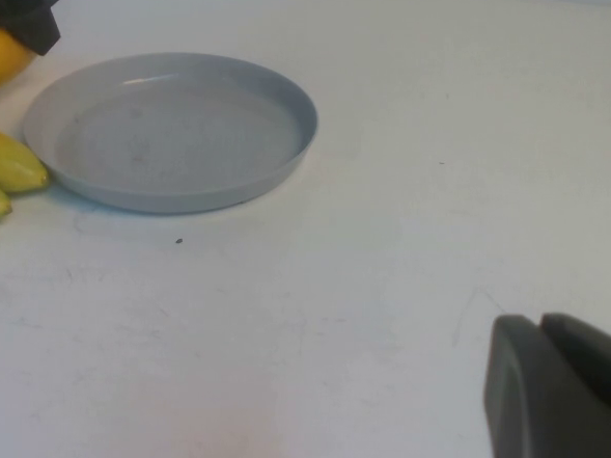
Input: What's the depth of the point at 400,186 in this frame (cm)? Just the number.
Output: 42.8
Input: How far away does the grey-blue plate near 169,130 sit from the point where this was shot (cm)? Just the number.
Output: 45.6
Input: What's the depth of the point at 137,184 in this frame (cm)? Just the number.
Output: 40.4
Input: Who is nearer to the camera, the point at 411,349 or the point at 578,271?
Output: point at 411,349
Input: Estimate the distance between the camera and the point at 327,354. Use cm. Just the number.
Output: 31.2
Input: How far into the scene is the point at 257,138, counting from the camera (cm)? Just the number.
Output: 45.5
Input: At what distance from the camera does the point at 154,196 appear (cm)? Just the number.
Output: 37.0
